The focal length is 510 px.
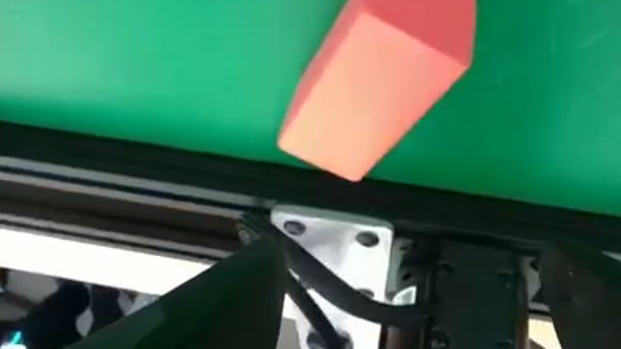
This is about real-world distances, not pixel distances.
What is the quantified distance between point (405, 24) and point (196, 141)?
127 mm

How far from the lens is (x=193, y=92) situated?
0.661 ft

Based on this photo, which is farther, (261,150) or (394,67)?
(261,150)

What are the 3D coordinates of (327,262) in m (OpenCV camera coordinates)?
(0.009, 0.040, 0.235)

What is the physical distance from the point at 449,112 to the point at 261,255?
10.9cm

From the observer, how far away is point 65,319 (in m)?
2.664

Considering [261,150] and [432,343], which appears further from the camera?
[261,150]

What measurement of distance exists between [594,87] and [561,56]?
17mm

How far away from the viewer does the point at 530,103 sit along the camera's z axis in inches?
6.44

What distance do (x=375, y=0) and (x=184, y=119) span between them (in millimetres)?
116

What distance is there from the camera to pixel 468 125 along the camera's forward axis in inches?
7.05

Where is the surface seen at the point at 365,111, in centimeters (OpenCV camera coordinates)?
(1.6, -1.8, 14.7)

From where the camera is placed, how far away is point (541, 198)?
0.201 m

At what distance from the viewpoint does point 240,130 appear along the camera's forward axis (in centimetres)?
21.2

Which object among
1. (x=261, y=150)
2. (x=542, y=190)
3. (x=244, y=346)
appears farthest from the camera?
(x=261, y=150)

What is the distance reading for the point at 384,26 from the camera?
0.122 meters

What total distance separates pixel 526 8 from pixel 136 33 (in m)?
0.129

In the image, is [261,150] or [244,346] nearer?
[244,346]

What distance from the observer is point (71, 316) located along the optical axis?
2.701 meters

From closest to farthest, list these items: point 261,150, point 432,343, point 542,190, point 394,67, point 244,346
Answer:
point 244,346 < point 394,67 < point 432,343 < point 542,190 < point 261,150

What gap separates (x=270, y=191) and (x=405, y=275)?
0.213 ft

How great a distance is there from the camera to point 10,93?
232 mm

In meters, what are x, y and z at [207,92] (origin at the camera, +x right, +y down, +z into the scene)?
(-0.038, -0.031, 0.200)
